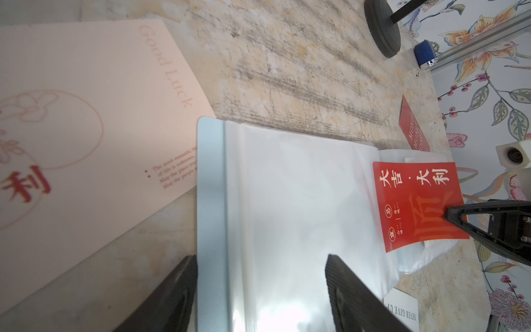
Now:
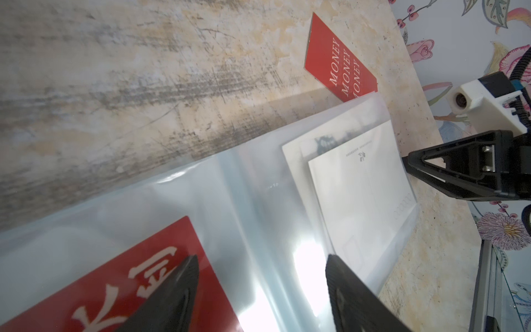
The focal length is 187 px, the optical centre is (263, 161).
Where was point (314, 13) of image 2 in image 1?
[403, 95]
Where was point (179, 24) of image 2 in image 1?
[361, 84]
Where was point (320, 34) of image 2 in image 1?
[405, 108]
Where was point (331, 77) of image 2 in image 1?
[409, 134]
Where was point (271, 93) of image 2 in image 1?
[387, 130]
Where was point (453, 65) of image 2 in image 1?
[481, 158]
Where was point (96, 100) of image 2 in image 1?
[343, 107]
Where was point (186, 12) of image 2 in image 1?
[363, 80]
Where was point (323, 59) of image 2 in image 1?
[406, 122]
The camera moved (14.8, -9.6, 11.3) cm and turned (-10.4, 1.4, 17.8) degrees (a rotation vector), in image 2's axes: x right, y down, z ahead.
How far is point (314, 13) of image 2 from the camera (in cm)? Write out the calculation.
In image 1: (403, 95)
Lens distortion: small, but non-square pixels can throw off triangulation
Depth: about 23.3 cm
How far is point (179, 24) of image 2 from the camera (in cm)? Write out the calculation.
In image 1: (361, 84)
Lens distortion: small, but non-square pixels can throw off triangulation
Depth: about 13.1 cm
